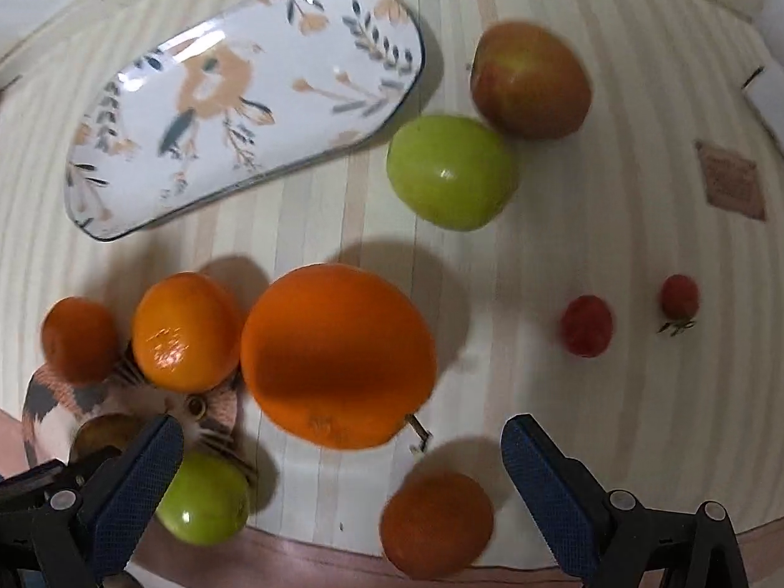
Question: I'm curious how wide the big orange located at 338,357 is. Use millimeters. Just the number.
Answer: 72

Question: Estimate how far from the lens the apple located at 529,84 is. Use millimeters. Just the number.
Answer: 140

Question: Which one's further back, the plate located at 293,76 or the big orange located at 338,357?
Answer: plate

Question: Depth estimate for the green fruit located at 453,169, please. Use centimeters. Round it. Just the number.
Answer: 15

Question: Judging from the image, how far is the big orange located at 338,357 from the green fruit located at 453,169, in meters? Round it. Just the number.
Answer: 0.09

